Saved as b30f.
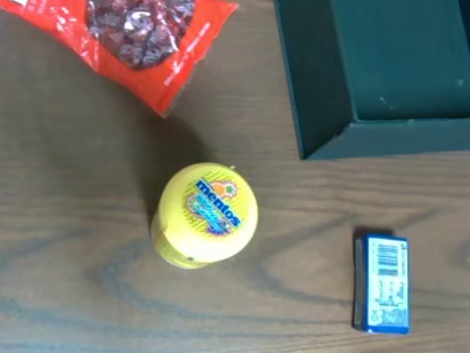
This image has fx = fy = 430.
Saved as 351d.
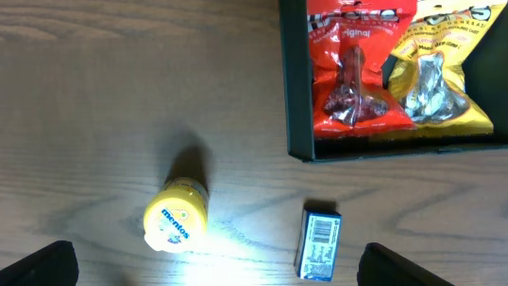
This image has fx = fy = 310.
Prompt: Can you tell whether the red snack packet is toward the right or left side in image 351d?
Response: right

